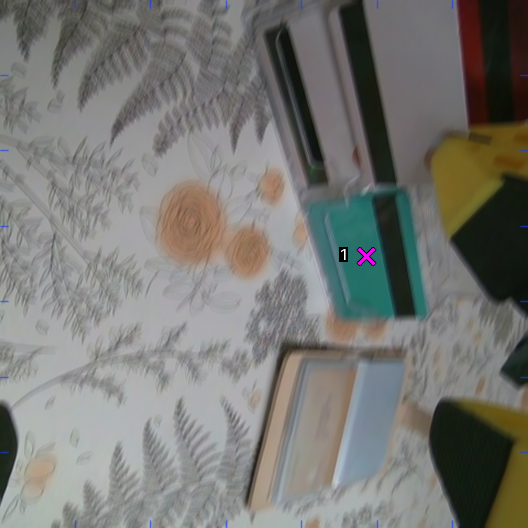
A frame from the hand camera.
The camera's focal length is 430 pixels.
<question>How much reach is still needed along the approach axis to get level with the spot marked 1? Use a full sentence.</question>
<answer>Along the gripper's pointing direction, the spot marked 1 lies ahead of the fingertips by 16.4 cm.</answer>
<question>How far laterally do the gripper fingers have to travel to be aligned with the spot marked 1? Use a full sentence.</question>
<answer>Measured sideways from the fingers, the position of the spot marked 1 is 8.9 cm right.</answer>
